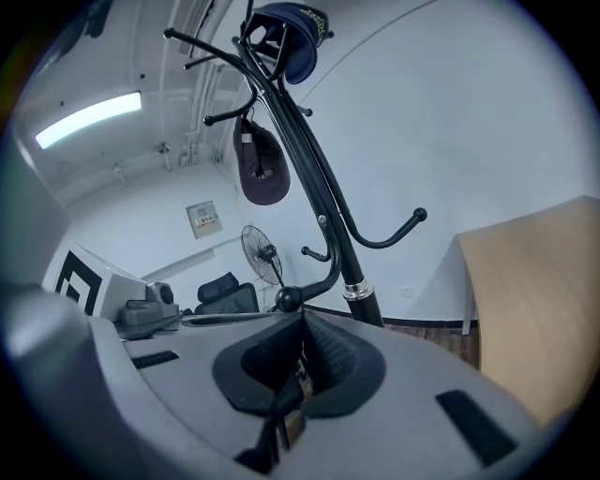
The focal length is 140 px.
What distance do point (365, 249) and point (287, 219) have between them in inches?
38.48

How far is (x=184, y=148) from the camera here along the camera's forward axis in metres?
1.674

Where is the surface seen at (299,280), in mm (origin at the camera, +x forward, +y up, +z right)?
(2006, -554, -40)

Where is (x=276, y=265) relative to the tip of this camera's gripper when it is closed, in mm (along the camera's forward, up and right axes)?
(1709, -252, -333)

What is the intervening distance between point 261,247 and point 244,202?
1.126 m

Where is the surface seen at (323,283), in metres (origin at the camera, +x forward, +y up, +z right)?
(0.154, -0.046, 0.024)

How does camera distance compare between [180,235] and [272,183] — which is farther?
[180,235]

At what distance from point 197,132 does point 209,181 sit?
34.17 inches

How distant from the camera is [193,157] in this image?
193.9 cm

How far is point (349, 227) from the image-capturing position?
20.1cm

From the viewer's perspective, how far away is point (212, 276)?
2.090 m

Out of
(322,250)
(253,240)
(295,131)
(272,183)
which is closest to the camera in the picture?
(295,131)

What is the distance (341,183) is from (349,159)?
18.9cm

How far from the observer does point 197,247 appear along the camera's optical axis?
1987 millimetres

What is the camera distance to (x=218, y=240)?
7.263ft

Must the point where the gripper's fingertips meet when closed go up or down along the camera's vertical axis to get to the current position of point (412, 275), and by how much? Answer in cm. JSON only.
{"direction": "down", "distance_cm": 18.7}

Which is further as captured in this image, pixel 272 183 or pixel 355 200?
pixel 355 200

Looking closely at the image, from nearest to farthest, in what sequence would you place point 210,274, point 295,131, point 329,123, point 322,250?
point 295,131 < point 329,123 < point 322,250 < point 210,274

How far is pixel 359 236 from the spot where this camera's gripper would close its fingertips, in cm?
14.6

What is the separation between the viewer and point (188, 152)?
70.15 inches

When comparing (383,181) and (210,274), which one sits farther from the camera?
(210,274)

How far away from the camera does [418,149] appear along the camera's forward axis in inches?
24.44

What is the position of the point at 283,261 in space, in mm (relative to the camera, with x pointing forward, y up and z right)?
(2117, -283, -282)

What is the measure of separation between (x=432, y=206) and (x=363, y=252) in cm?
60.9

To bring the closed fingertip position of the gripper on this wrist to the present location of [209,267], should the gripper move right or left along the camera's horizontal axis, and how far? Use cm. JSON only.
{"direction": "left", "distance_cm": 151.7}

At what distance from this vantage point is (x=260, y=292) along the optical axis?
2496mm

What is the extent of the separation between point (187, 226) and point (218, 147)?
5.011ft
